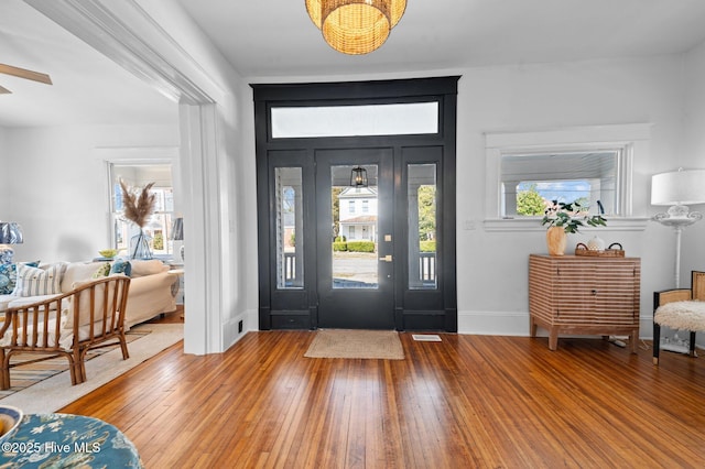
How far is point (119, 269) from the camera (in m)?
3.62
